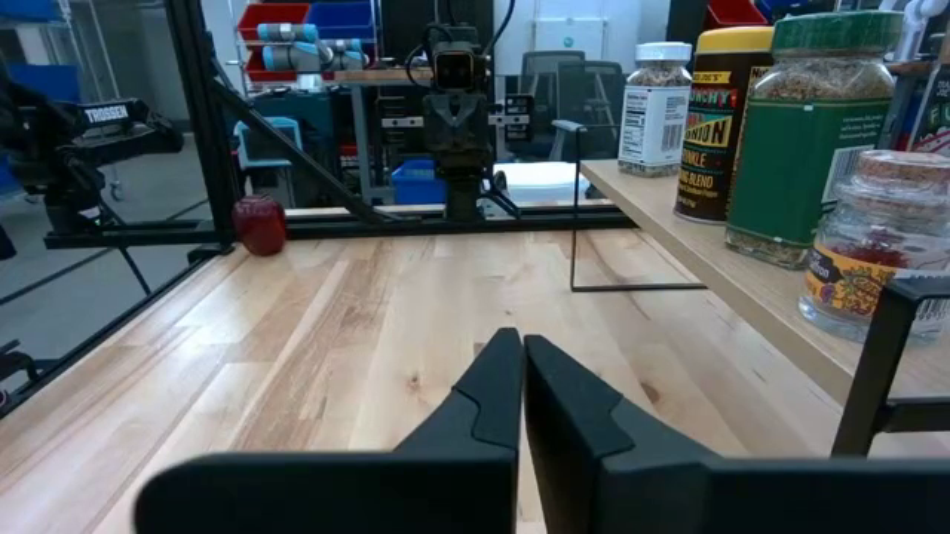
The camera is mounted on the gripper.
Does the red ball at pixel (259,215) measure wider than 10cm? Reply YES or NO.
NO
Quick one: in the image, is the green-lidded jar at pixel (820,101) right of the red ball at pixel (259,215) or left of it?
Right
To reach the green-lidded jar at pixel (820,101), which vertical direction in the picture must the dark-lidded jar at pixel (882,242) travel?
Up
Moving the red ball at pixel (259,215) toward the dark-lidded jar at pixel (882,242): is that a move to the left or to the right in this view?
Right
Depth relative to the camera, the green-lidded jar at pixel (820,101) vs the red ball at pixel (259,215): closer or farther?
Closer
